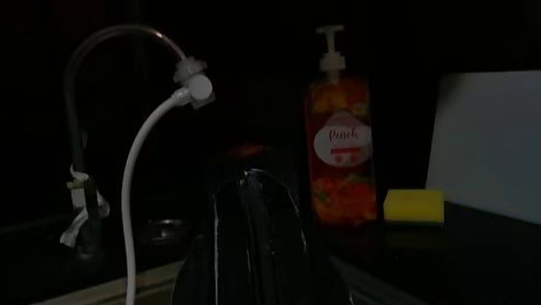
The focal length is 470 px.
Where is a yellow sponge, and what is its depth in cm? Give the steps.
Position in the image: (414, 207)
Edge pixels: (413, 224), (414, 189)
Apparent span = sqrt((414 - 413)^2 + (224 - 189)^2) = 35 px
Real span: about 5.0 cm
Distance = focal length * real span / apparent span = 470 * 5.0 / 35 = 67.1 cm
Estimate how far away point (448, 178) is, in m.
0.696
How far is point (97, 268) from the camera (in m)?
0.603
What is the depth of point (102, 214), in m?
0.580
